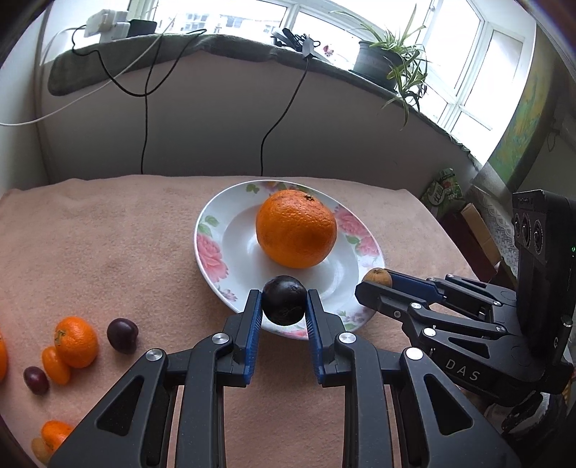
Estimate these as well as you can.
- farthest of the dark round fruit and the white flowered plate: the white flowered plate
- the dark round fruit grip opening: 23 millimeters
- larger camera distance the big orange or the dark plum: the big orange
